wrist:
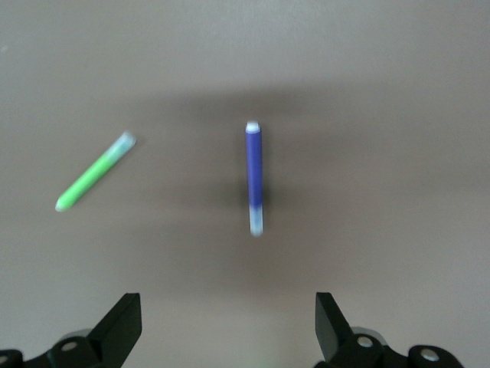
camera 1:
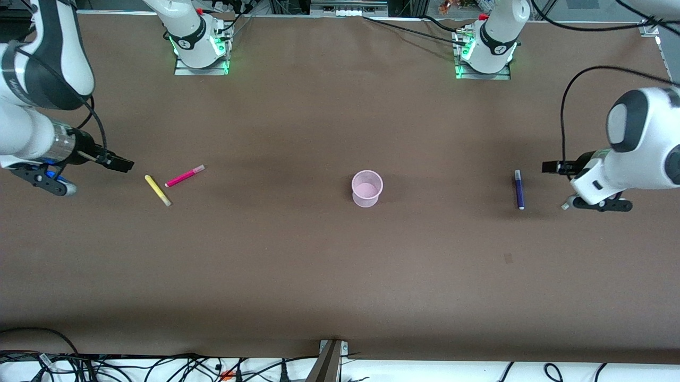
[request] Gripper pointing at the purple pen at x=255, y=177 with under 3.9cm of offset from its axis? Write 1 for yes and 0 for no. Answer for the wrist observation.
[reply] 0
